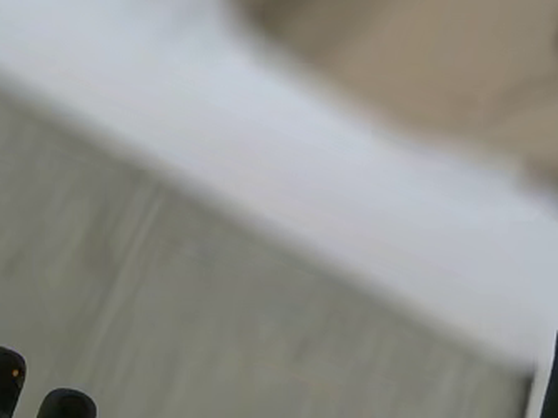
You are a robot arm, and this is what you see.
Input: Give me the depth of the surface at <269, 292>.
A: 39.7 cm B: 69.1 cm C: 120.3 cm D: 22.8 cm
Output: B: 69.1 cm
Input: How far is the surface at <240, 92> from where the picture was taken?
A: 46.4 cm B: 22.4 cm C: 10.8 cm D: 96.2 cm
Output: A: 46.4 cm
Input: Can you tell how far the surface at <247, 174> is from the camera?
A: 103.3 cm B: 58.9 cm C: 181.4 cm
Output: B: 58.9 cm
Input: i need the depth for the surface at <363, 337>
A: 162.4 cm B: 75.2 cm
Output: B: 75.2 cm
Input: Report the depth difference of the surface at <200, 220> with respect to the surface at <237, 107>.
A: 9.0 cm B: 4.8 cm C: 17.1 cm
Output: C: 17.1 cm
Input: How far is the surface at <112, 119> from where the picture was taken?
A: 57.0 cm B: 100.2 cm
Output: A: 57.0 cm
